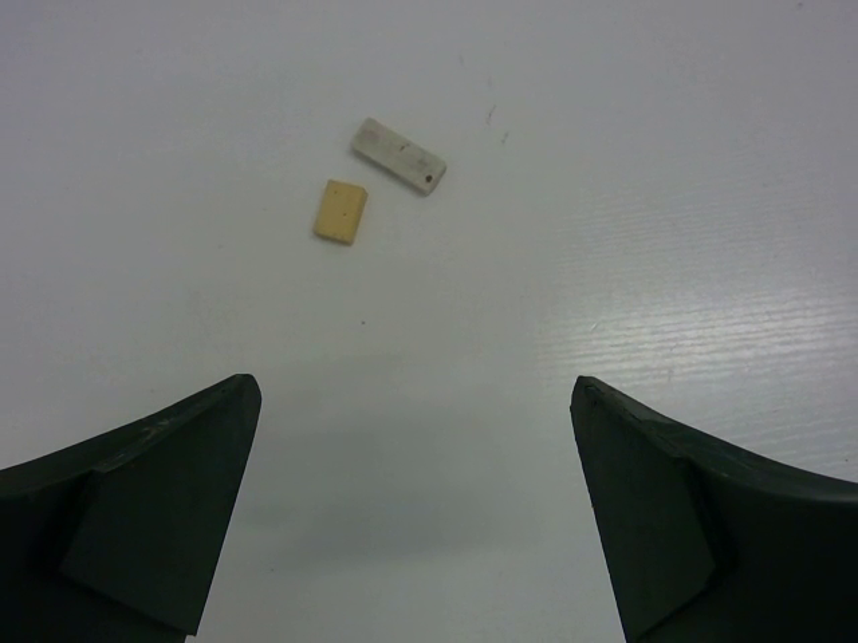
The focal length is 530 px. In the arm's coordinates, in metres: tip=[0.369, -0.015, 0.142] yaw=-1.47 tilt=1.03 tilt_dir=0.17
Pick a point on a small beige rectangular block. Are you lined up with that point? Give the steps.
Small beige rectangular block: pixel (343, 200)
Spot straight below the gripper: (453, 395)
Offset right in the image ≈ -0.060 m
Offset up in the image ≈ 0.109 m
Image right, in the arm's axes = (cos(yaw), sin(yaw)) = (cos(-1.47), sin(-1.47)) = (0.101, -0.995)
Image up, in the arm's axes = (-sin(yaw), cos(yaw)) = (0.995, 0.101)
Move = offset right * image right + offset up * image up = -0.060 * (0.101, -0.995) + 0.109 * (0.995, 0.101) = (0.102, 0.071) m
Goal = tip + move = (0.369, -0.015) + (0.102, 0.071) = (0.471, 0.056) m
Length of the move = sqrt(0.102^2 + 0.071^2) = 0.124 m
Lined up (within 0.02 m)? 0.124 >= 0.02, so no
